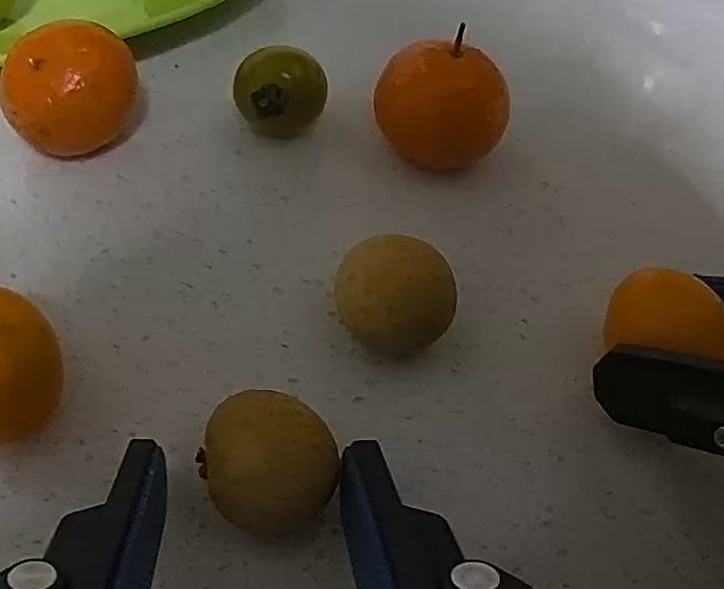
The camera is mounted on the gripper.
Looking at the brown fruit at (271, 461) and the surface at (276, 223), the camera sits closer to the brown fruit at (271, 461).
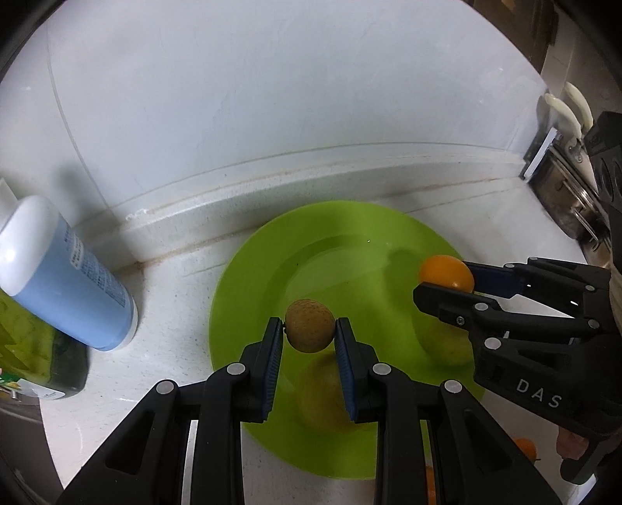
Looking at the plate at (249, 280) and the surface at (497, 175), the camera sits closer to the plate at (249, 280).
